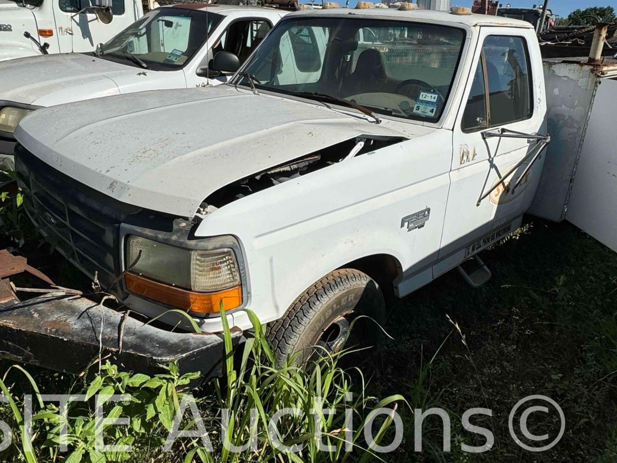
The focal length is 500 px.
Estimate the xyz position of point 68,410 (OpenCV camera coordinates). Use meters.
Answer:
(-1.07, 0.80, 2.26)

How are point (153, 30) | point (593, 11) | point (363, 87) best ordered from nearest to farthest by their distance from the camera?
point (363, 87) → point (153, 30) → point (593, 11)

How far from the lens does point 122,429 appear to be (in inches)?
79.0

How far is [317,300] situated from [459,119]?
1.36 meters

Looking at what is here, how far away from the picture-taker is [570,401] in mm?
2856

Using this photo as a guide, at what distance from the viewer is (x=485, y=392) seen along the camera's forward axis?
112 inches

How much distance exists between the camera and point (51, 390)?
2471 mm

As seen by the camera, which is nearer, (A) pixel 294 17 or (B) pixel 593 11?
(A) pixel 294 17

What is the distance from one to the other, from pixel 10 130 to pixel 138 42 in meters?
1.90

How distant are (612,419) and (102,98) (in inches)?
138

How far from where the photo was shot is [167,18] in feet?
17.6

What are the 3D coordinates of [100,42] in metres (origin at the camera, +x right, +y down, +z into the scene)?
(-2.91, -2.65, 6.88)

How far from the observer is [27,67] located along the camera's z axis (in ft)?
15.1

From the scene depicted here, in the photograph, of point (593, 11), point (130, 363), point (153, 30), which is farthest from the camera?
point (593, 11)

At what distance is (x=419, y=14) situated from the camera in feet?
10.4

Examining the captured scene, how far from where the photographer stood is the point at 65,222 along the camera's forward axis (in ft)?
7.41

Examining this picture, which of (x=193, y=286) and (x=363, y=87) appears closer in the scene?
(x=193, y=286)

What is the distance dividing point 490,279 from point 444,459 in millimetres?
1843

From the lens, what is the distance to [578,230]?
4.67 m

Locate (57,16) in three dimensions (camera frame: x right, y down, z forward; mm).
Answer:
(-3257, -2782, 6350)

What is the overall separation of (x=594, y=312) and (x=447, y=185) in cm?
166

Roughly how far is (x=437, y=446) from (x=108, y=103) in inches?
102

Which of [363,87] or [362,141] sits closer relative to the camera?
[362,141]
